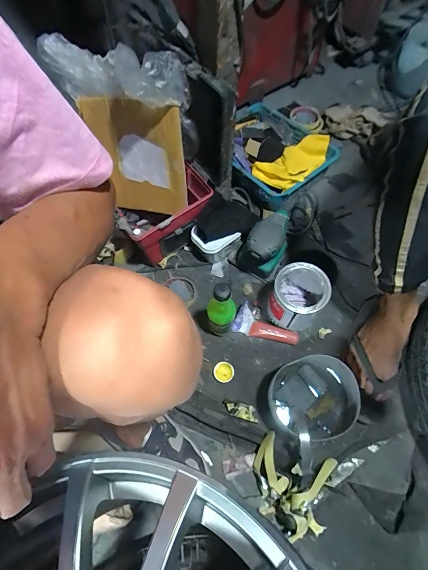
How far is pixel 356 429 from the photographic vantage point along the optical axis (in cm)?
59.5

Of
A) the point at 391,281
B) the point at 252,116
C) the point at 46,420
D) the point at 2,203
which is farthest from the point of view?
the point at 252,116

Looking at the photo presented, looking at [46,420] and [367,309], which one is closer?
[46,420]

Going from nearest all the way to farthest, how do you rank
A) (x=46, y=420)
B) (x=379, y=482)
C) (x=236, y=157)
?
(x=46, y=420), (x=379, y=482), (x=236, y=157)

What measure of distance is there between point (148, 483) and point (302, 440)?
0.279 metres

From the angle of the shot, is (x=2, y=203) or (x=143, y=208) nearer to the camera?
(x=2, y=203)

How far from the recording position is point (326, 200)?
84.3 centimetres

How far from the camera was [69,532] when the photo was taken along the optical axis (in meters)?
0.310

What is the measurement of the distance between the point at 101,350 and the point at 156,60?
1.748 feet

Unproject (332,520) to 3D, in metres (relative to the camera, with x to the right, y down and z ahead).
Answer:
(0.208, 0.412, 0.547)

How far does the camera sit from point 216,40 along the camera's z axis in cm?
49.3

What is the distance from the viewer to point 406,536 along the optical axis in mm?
531

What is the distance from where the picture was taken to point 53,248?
21.1 cm

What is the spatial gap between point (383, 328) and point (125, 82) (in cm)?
64.9

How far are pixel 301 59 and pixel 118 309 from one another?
47.28 inches

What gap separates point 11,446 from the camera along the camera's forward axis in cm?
15.5

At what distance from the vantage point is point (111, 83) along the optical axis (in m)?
0.622

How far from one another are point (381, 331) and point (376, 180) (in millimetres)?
443

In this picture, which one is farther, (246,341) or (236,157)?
(236,157)

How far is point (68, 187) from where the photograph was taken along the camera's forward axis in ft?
0.889

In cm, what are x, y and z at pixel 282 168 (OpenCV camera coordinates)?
(17.1, -29.1, 77.9)

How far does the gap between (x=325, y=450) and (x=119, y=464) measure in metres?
0.406

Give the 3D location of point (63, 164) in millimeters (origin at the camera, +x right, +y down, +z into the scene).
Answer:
(-123, -98, 255)
